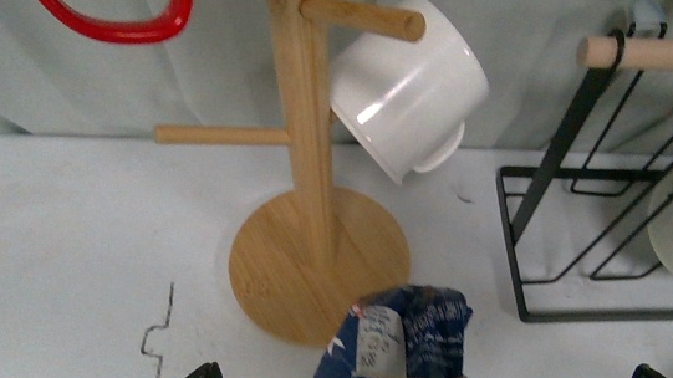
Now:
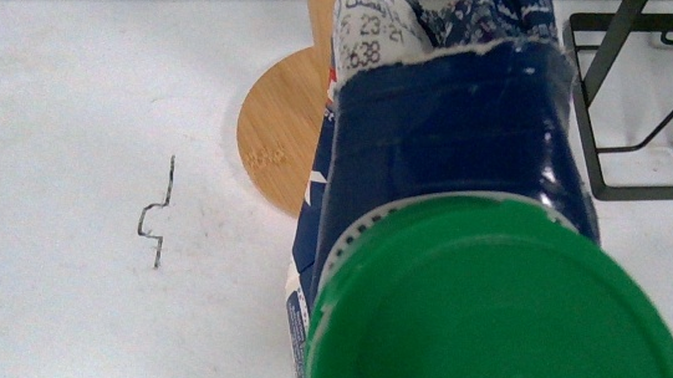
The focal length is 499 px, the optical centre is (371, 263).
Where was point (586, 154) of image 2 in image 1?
[514, 283]
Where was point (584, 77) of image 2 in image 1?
[511, 221]
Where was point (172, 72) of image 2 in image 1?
[171, 207]
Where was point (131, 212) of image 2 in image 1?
[135, 332]
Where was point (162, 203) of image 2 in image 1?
[162, 325]
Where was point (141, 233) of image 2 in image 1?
[143, 352]
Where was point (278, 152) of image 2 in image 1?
[263, 284]
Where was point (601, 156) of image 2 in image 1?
[524, 286]
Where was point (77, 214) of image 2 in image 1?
[87, 335]
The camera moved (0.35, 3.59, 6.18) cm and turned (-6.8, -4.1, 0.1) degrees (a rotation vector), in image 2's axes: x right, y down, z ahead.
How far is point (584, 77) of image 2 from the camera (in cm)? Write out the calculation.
Same point in image 1: (511, 221)
Lens distortion: small
With the camera's turn undone = (511, 221) rotated by (6.8, 4.1, -0.1) degrees = (553, 158)
Disparity in y = 158 − 77 = 81 px
Pixels from centre = 158 − 263 = -105 px
Depth = (focal length × move down − pixels from centre × move ahead) / disparity = (499 × 3.59 − (-105) × 6.18) / 81 = (1791.41 − (-648.9)) / 81 = 2440.31 / 81 = 30.1 cm
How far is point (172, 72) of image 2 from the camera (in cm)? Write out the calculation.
Same point in image 1: (171, 207)
Lens distortion: small
With the camera's turn undone = (171, 207) rotated by (6.8, 4.1, -0.1) degrees = (208, 148)
Disparity in y = 148 − 72 = 76 px
Pixels from centre = 148 − 263 = -115 px
Depth = (focal length × move down − pixels from centre × move ahead) / disparity = (499 × 3.59 − (-115) × 6.18) / 76 = (1791.41 − (-710.7)) / 76 = 2502.11 / 76 = 32.9 cm
